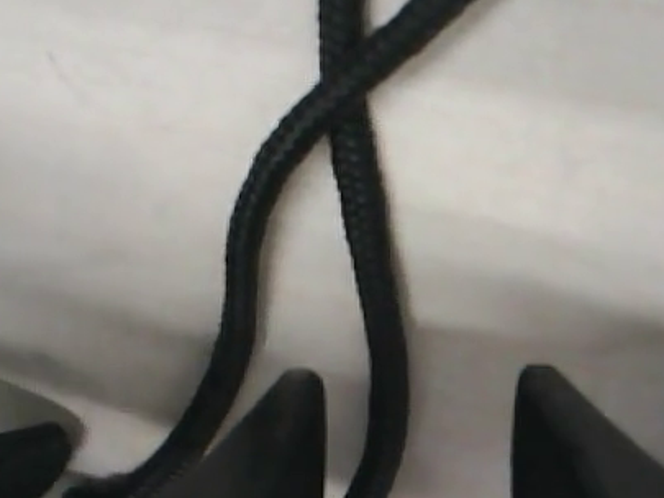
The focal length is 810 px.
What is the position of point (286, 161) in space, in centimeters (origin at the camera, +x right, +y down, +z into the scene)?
(-0.7, -1.4, 13.3)

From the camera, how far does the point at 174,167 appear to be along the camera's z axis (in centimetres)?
14.6

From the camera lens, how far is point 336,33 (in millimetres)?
124

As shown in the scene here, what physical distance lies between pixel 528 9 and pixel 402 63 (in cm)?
2.0

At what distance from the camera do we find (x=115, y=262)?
0.158 metres

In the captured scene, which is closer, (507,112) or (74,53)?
(507,112)

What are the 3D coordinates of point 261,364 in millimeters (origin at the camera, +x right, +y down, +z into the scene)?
(-13, 22, 155)

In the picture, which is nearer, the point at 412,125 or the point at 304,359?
the point at 412,125

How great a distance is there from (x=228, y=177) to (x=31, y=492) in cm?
7.9

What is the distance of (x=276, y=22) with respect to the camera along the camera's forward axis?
13.0 centimetres

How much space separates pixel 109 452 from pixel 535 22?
0.124 meters

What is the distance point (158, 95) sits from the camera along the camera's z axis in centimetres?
14.2

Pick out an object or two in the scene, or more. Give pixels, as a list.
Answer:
- strand (371, 338)

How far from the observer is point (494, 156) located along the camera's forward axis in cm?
12.4

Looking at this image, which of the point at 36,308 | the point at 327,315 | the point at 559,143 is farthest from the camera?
the point at 36,308

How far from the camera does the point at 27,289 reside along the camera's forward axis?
16.9 centimetres

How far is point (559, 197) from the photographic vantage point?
0.122m

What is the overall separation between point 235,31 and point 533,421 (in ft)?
0.253
